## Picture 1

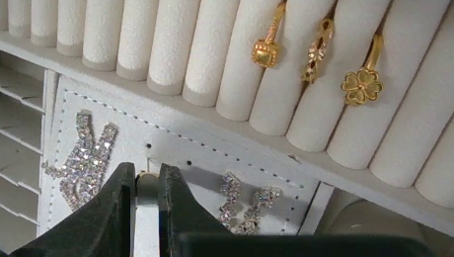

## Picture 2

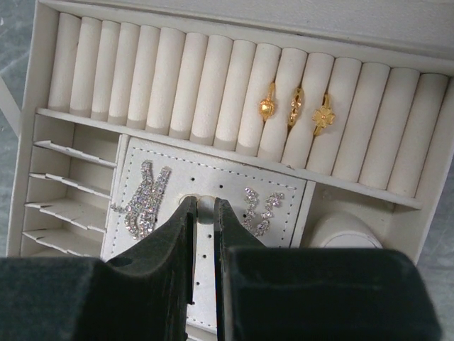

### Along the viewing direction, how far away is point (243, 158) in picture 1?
About 14.5 cm.

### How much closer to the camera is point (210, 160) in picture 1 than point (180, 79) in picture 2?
2.5 cm.

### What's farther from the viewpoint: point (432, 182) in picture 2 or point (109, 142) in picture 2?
Point (109, 142) in picture 2.

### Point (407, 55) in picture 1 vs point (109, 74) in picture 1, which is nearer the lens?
Point (407, 55) in picture 1.

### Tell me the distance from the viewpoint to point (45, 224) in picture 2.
About 20.5 cm.

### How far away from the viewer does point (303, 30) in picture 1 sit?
About 12.8 cm.

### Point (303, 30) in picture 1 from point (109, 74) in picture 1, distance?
About 7.2 cm.

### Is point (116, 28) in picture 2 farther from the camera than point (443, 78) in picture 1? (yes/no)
Yes.

